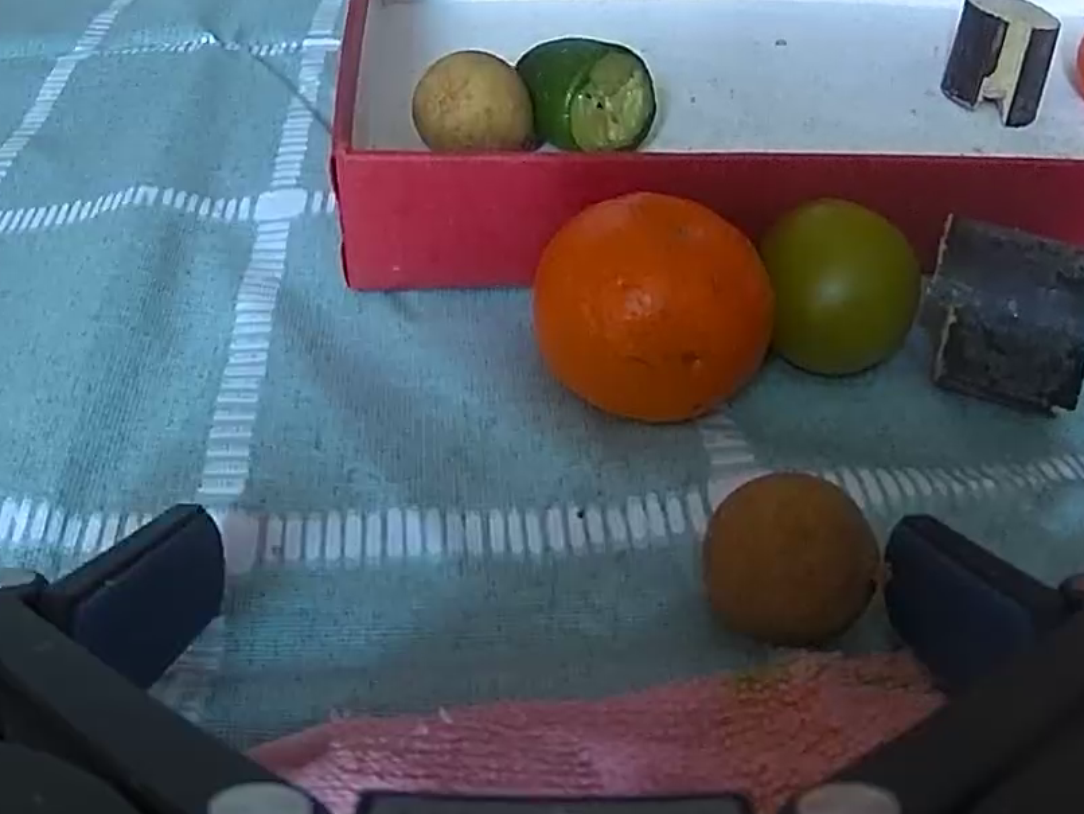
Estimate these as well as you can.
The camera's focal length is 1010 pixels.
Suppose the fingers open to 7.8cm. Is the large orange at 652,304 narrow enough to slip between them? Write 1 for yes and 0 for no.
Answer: 1
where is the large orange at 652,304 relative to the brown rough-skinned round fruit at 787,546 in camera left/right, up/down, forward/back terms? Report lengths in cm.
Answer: left: 1.6cm, then up: 3.3cm, then forward: 3.2cm
